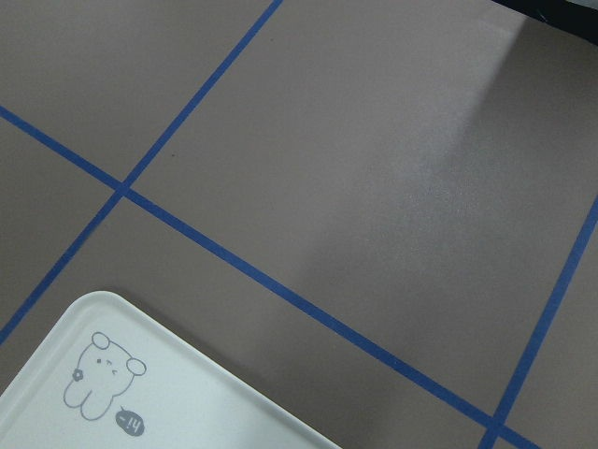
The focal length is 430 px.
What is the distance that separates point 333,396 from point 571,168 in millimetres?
317

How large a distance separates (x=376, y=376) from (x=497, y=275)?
0.473ft

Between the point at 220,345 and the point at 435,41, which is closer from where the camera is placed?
the point at 220,345

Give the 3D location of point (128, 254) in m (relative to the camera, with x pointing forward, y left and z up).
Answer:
(0.414, 0.164, -0.031)

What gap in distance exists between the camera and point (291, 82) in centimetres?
46.8

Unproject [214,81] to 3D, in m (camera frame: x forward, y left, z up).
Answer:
(0.473, 0.093, 0.155)

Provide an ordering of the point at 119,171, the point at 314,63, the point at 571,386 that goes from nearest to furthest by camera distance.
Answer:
1. the point at 571,386
2. the point at 119,171
3. the point at 314,63

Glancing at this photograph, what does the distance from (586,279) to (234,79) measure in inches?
15.74

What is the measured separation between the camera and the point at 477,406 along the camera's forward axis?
360 mm

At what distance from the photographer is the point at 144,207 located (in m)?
0.429

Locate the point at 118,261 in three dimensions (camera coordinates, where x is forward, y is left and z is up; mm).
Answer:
(413, 173, -37)

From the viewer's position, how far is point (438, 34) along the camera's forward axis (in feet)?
1.577

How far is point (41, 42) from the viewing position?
500mm

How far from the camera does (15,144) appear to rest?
1.503 feet

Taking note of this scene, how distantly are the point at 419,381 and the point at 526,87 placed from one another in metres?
0.322

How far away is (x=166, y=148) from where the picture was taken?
1.474 ft

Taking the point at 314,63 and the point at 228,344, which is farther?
the point at 314,63

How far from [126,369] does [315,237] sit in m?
0.206

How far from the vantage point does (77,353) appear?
0.385 metres

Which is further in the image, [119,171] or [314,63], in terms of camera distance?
[314,63]

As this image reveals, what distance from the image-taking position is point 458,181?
42.4 centimetres

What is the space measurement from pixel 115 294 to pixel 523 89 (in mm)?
458

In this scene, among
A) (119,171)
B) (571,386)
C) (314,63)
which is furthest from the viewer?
(314,63)
